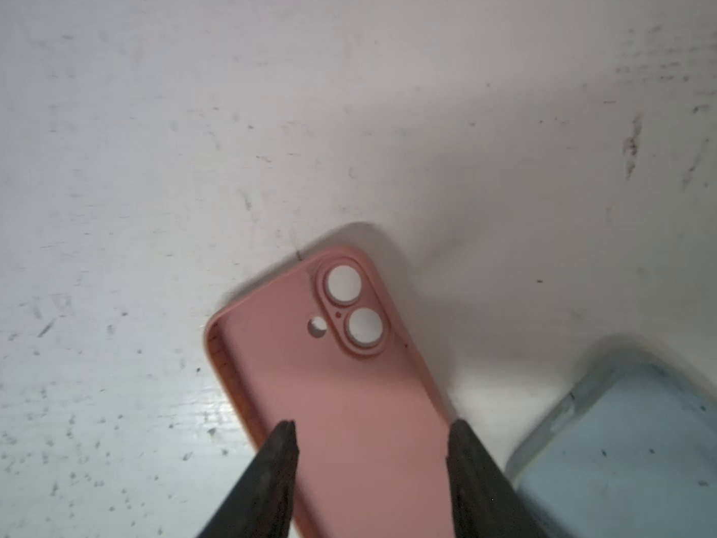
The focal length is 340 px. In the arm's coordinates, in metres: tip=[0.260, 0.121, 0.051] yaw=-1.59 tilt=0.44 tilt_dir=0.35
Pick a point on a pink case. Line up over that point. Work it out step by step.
Pink case: at (350, 401)
Going straight down, the gripper lands at: (386, 373)
Error right in the picture ≈ -0.015 m
Error up in the picture ≈ -0.012 m
Picture right, in the arm's axes = (cos(yaw), sin(yaw)) = (cos(-1.59), sin(-1.59)) = (-0.019, -1.000)
Picture up, in the arm's axes = (-sin(yaw), cos(yaw)) = (1.000, -0.019)
Move = error right × picture right + error up × picture up = -0.015 × (-0.019, -1.000) + (-0.012) × (1.000, -0.019) = (-0.012, 0.015) m
Goal = tip + move = (0.260, 0.121) + (-0.012, 0.015) = (0.248, 0.136) m
Distance to move = √((-0.012)² + 0.015²) = 0.019 m
Lined up to begin with (within 0.02 m)? 0.019 < 0.02, so yes
